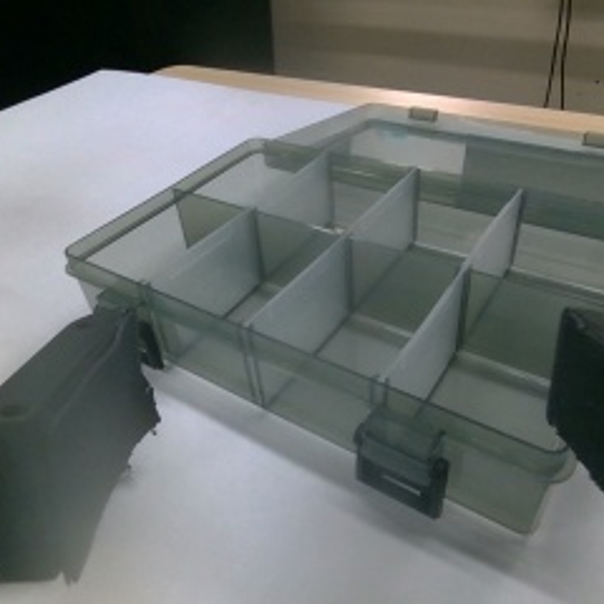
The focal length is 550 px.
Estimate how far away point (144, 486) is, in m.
0.181
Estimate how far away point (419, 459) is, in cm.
14.6
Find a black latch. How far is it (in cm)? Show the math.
Location: (401, 466)
Edges: (354, 434), (447, 480)
Size in pixels = √((447 − 354)² + (480 − 434)²) = 104 px
True size ≈ 2.8 cm
Depth = focal length × true size / size in pixels = 550 × 2.8 / 104 = 14.8 cm
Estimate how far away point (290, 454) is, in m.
0.185
